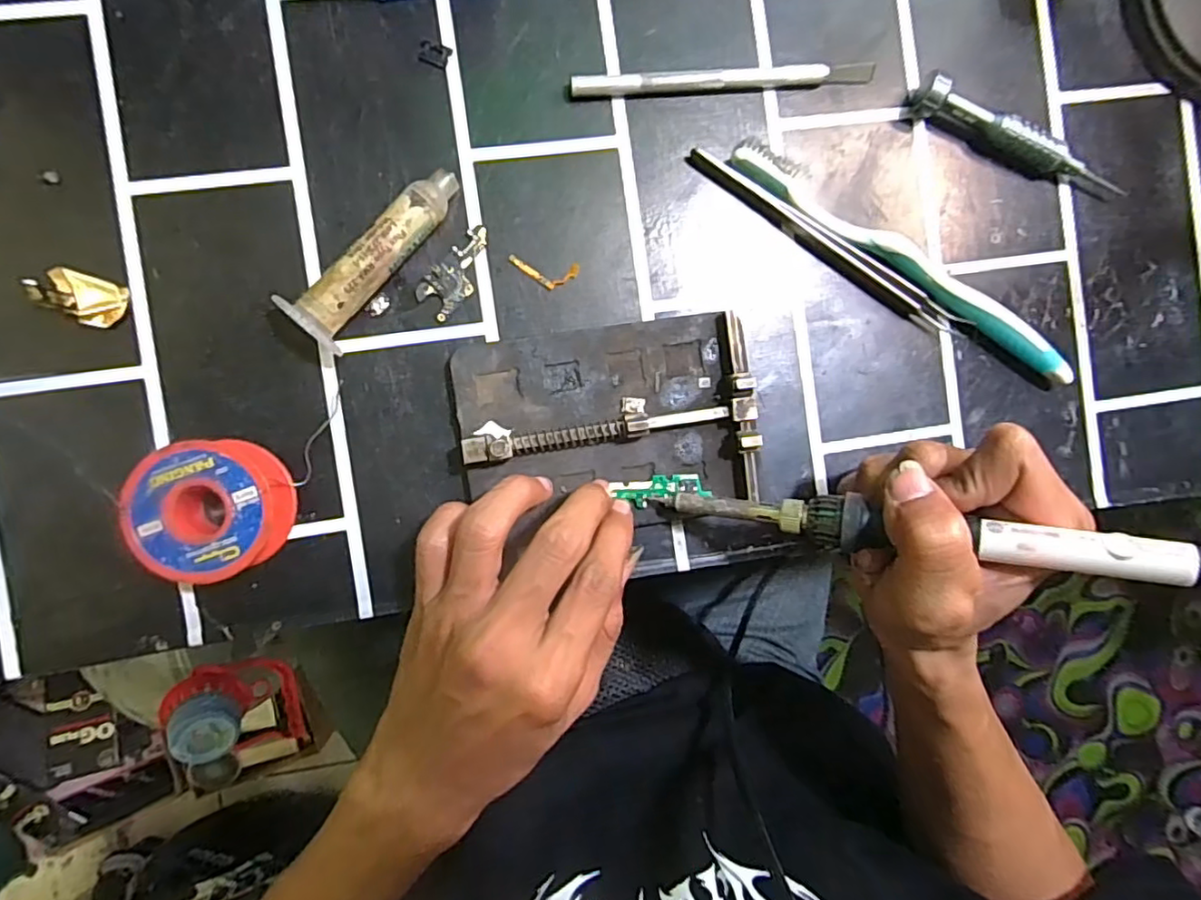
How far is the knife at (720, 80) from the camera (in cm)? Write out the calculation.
Opposite edges: (568, 90), (874, 72)
True span across the line of sight ≈ 13.8 cm
Span in pixels = √((874 - 568)² + (90 - 72)²) = 307 px
Focal length ≈ 630 px
Distance from the camera = focal length × true span / span in pixels = 630 × 13.8 / 307 = 28.3 cm
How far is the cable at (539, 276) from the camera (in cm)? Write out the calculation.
Opposite edges: (508, 260), (580, 271)
True span across the line of sight ≈ 3.2 cm
Span in pixels = √((580 - 508)² + (271 - 260)²) = 73 px
Distance from the camera = focal length × true span / span in pixels = 630 × 3.2 / 73 = 27.6 cm
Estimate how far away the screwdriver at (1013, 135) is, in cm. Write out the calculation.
Opposite edges: (908, 92), (1124, 193)
True span across the line of sight ≈ 11.1 cm
Span in pixels = √((1124 - 908)² + (193 - 92)²) = 238 px
Distance from the camera = focal length × true span / span in pixels = 630 × 11.1 / 238 = 29.4 cm
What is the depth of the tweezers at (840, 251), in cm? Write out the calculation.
Opposite edges: (690, 151), (953, 332)
True span across the line of sight ≈ 14.6 cm
Span in pixels = √((953 - 690)² + (332 - 151)²) = 319 px
Distance from the camera = focal length × true span / span in pixels = 630 × 14.6 / 319 = 28.8 cm
